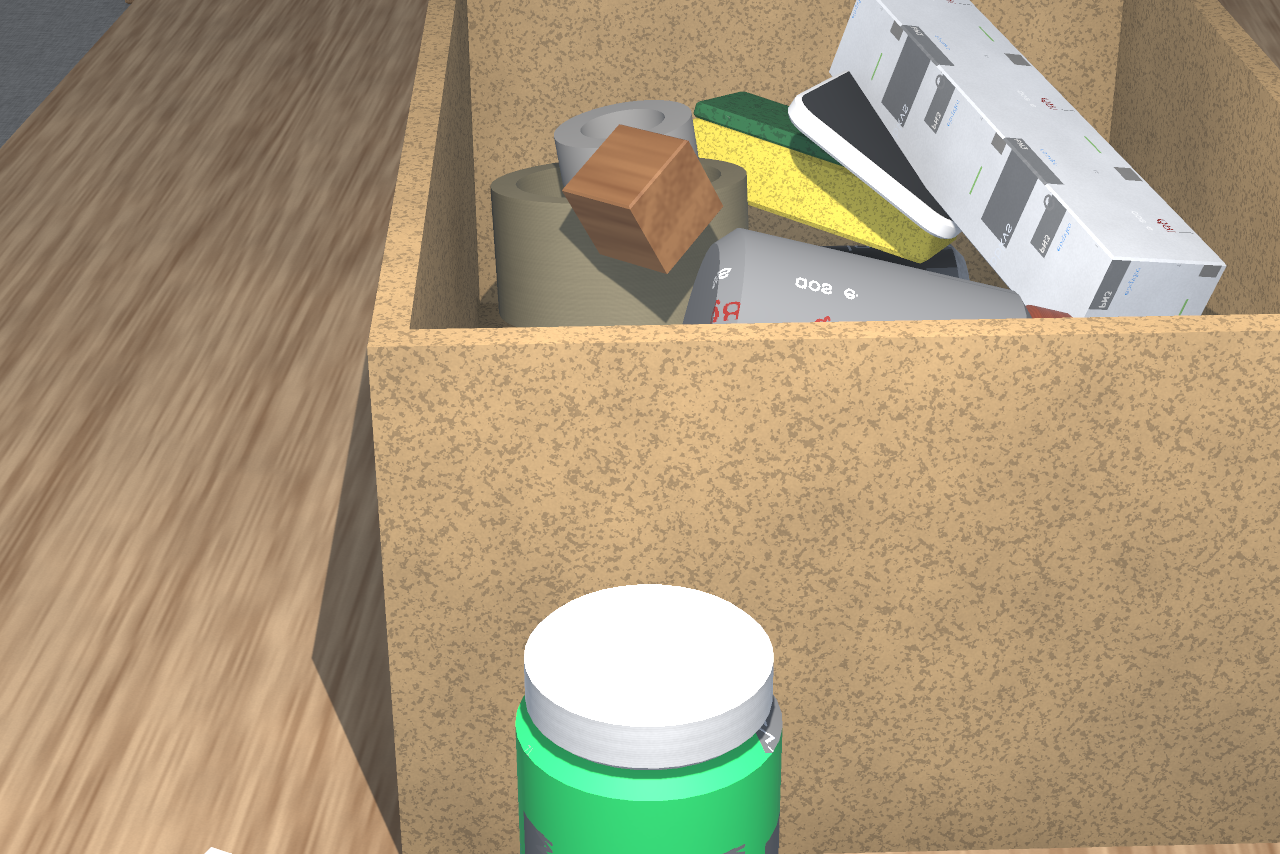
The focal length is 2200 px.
Under 44 centimetres from the camera, the block near (643, 198)?

nope

Under 100 centimetres from the camera, the box near (1022, 166)?

yep

Under 100 centimetres from the camera, the jar near (649, 728)?

yep

Under 100 centimetres from the camera, point (863, 637)?

yep

Under 30 centimetres from the camera, point (1099, 705)?

nope

Under 140 centimetres from the camera, point (102, 218)?

yep

Depth estimate for point (628, 583), please. Tell me briefly.

Point (628, 583) appears at a camera distance of 60.7 centimetres.

